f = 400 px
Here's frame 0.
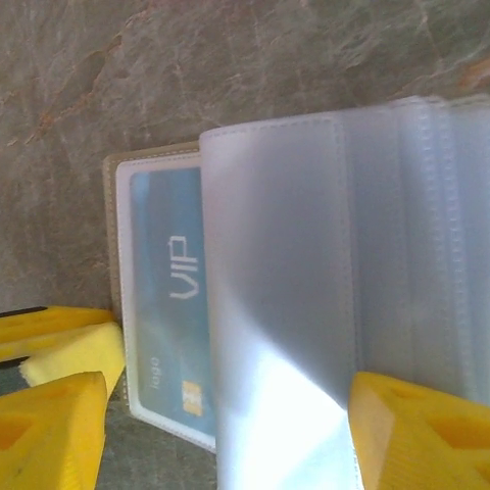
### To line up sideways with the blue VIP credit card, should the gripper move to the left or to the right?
left

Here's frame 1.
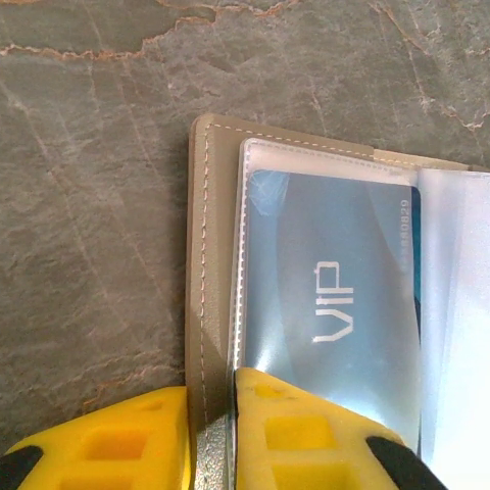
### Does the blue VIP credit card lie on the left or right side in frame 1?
right

